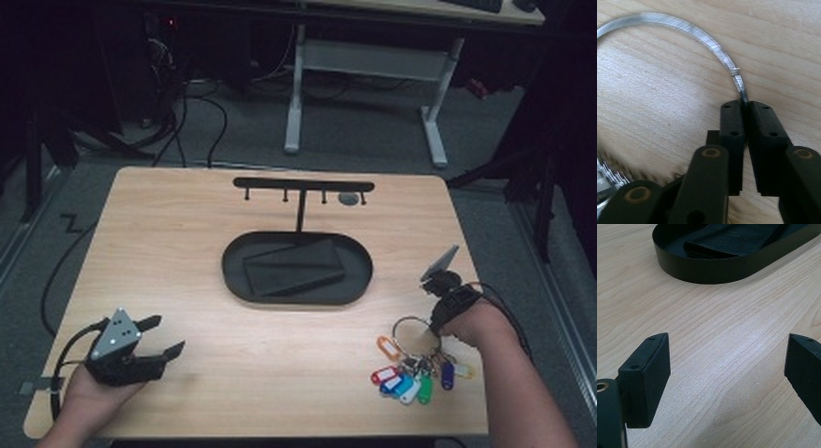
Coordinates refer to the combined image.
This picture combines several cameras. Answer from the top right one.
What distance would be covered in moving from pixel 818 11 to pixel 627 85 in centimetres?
9.2

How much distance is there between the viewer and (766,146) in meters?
0.07

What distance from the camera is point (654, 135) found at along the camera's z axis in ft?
0.37

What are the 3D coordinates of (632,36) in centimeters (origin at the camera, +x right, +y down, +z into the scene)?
(-3.4, -3.3, 9.9)

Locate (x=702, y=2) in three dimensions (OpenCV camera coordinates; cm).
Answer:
(-0.3, -4.6, 9.1)

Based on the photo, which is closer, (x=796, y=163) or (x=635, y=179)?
(x=796, y=163)

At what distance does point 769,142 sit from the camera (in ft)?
0.23

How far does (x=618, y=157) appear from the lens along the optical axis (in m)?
0.12

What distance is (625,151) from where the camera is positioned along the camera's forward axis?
4.64 inches

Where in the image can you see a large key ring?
(614,52)

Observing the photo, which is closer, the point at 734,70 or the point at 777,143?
the point at 777,143

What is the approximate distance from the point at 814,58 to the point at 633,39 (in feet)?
0.27

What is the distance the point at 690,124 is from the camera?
4.33 inches

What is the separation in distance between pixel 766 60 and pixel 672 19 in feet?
0.15

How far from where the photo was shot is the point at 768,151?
0.235 feet

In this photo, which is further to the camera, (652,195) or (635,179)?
(635,179)

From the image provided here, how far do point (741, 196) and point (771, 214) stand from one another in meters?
0.02

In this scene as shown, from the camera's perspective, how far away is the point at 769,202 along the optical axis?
0.12 m
